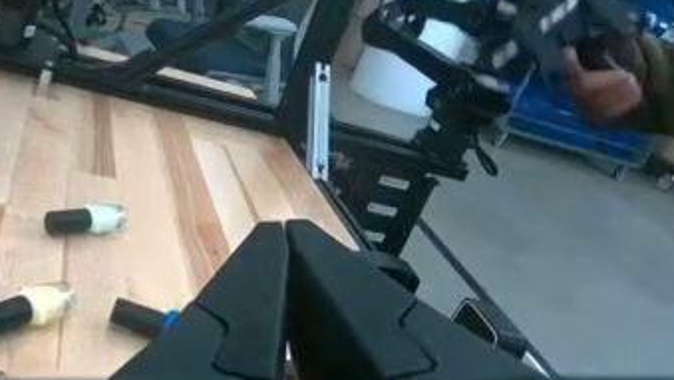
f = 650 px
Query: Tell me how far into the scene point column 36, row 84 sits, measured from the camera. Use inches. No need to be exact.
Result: About 26 in
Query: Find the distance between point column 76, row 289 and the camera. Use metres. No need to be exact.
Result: About 0.40 m
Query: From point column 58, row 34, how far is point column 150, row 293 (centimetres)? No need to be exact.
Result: About 43 cm
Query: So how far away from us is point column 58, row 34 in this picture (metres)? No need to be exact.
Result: About 0.71 m
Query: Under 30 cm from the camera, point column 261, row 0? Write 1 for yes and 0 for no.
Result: 0
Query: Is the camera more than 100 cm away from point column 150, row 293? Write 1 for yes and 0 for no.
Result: 0
